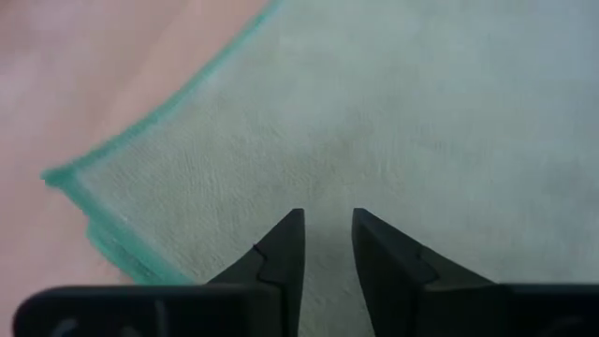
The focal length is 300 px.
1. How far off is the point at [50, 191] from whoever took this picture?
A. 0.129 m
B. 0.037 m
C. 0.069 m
A.
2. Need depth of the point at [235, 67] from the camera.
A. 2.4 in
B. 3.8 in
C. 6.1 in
C.
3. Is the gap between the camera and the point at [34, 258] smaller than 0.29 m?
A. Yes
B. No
A.
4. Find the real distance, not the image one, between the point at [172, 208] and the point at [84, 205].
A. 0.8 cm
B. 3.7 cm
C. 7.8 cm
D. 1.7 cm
B.
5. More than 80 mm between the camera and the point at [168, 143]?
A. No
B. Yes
B.
